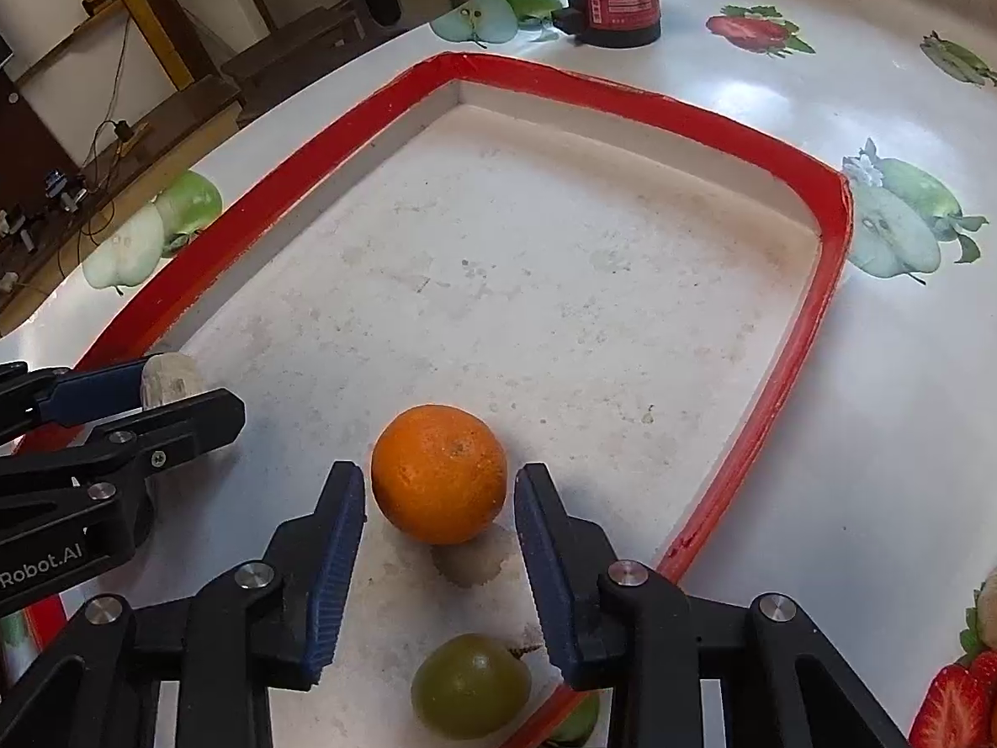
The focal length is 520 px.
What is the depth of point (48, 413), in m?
0.146
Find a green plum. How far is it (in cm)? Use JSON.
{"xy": [470, 689], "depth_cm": 9.5}
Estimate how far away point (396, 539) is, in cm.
14.1
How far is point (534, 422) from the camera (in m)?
0.149
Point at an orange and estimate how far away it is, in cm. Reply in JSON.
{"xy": [437, 464], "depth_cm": 11.7}
